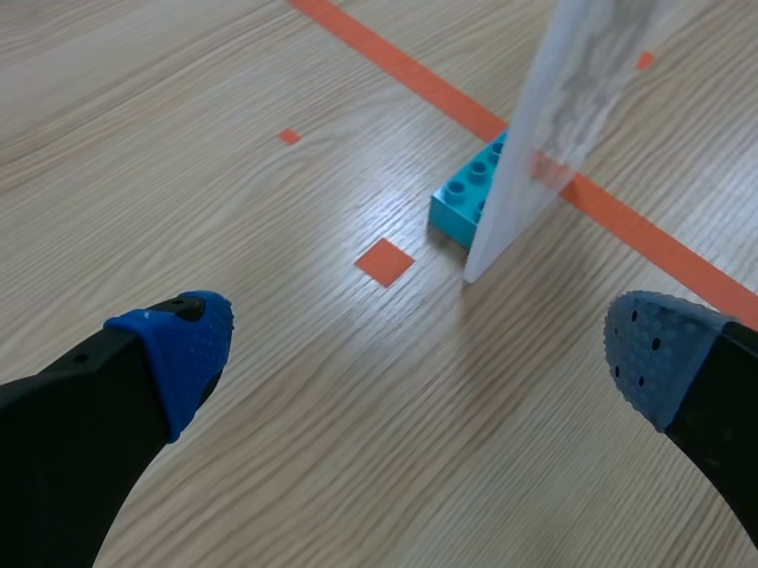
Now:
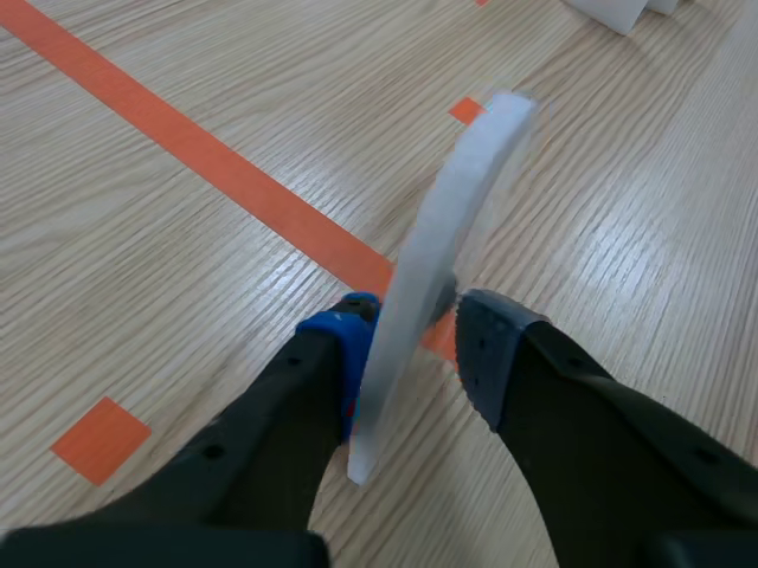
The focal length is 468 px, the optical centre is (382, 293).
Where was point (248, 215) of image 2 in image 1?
[463, 129]
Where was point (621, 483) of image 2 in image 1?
on the gripper
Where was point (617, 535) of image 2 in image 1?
on the gripper
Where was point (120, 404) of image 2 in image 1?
[392, 245]
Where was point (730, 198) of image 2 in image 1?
out of view
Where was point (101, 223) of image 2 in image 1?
[361, 130]
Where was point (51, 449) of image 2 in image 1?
[354, 267]
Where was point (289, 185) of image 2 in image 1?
[491, 108]
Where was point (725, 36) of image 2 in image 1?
out of view
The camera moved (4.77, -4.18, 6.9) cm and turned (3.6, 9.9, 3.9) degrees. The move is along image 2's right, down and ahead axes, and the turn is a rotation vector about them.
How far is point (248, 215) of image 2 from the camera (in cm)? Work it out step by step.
Match in image 1: (463, 129)
Lens distortion: small
With the camera's turn undone = (463, 129) rotated by (-3.6, -9.9, -3.9) degrees = (371, 161)
Shift in x = 371 - 248 = 123 px
Pixels from centre = 371 - 382 = -11 px
Depth = (focal length * move right - pixels from centre * move ahead) / shift = (468 * 4.77 - (-11) * 6.9) / 123 = (2232.36 - (-75.9)) / 123 = 2308.26 / 123 = 18.8 cm
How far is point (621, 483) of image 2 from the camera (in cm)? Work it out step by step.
Match in image 1: it moves with the camera, so can't triangulate
Depth ≈ 8.1 cm
